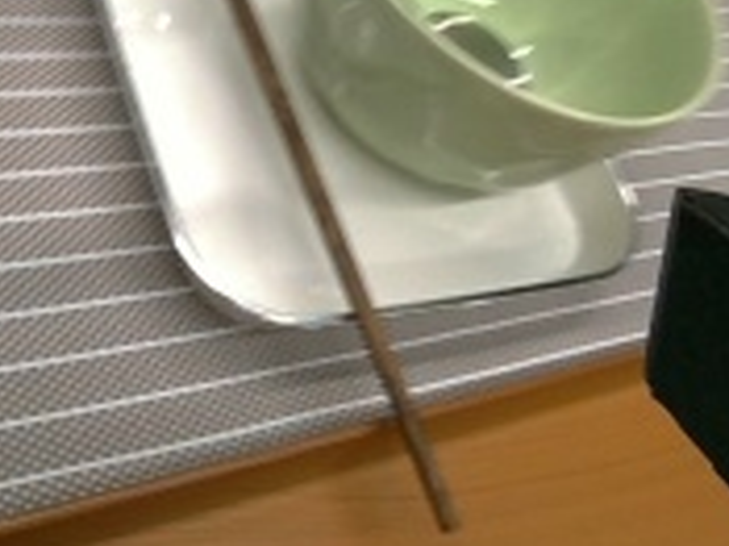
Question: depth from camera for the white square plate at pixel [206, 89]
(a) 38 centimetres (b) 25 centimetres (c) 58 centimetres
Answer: b

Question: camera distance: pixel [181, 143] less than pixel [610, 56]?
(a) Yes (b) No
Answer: a

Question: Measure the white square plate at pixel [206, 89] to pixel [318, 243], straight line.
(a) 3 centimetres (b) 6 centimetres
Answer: b

